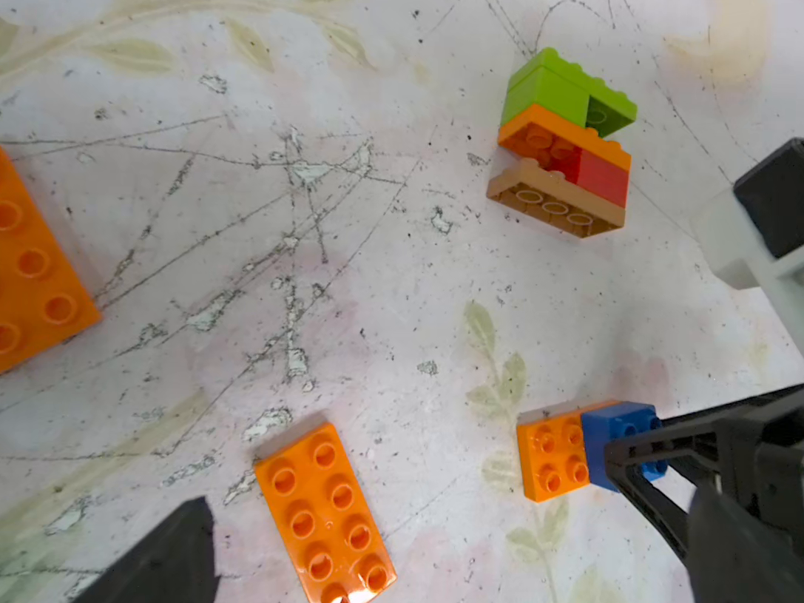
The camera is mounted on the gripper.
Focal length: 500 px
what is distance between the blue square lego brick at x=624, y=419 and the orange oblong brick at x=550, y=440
I get 0.036 m.
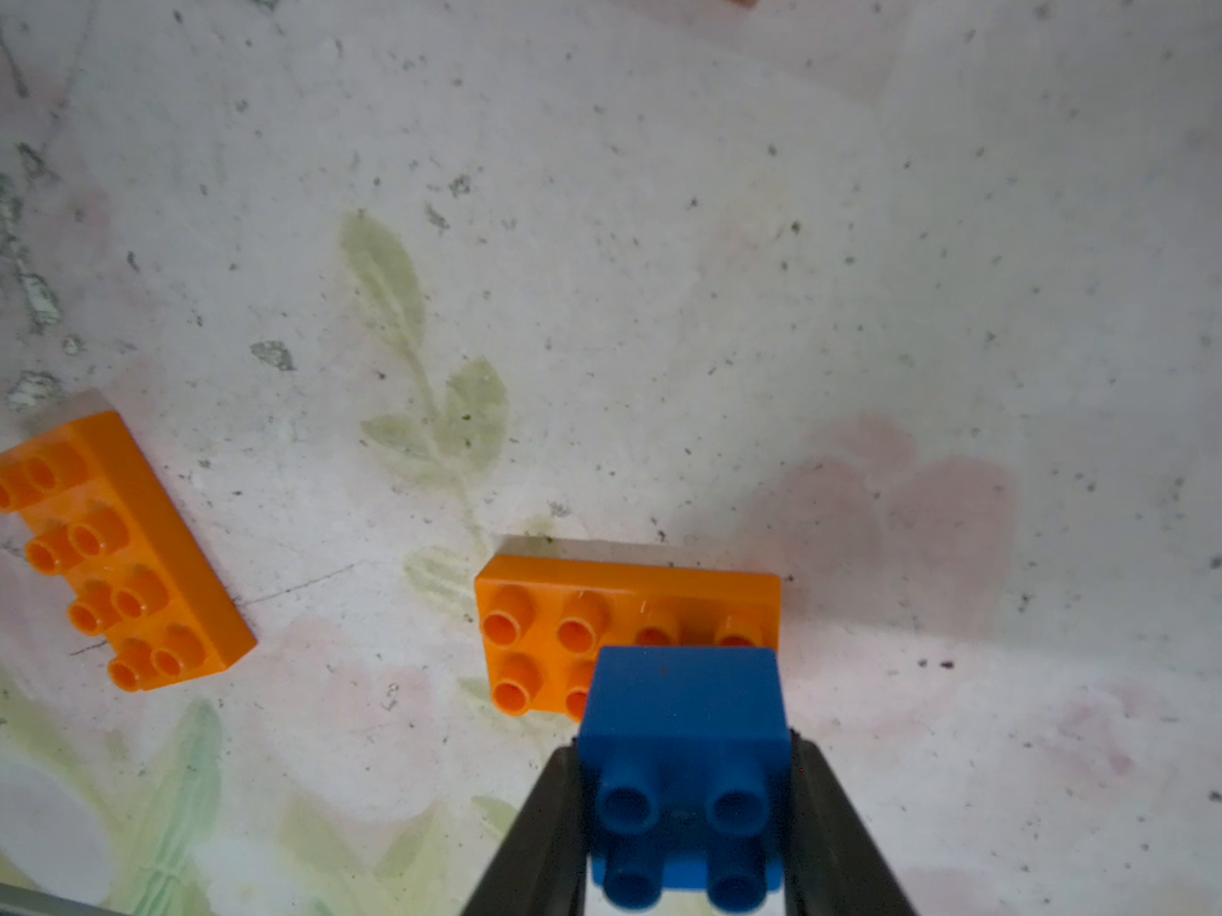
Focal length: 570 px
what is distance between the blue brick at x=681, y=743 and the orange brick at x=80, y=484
I get 0.149 m.
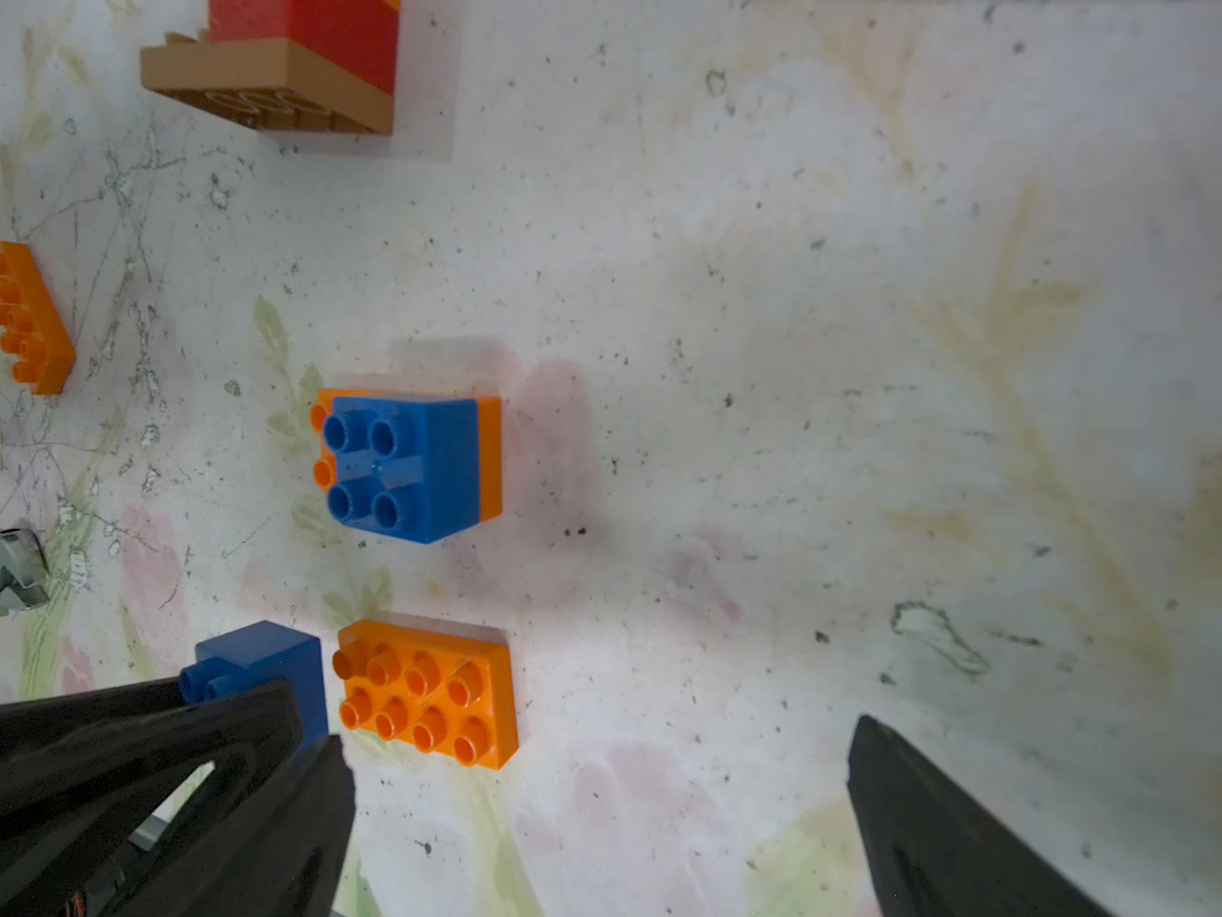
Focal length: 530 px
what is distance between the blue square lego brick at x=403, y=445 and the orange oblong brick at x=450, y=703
I get 0.078 m.
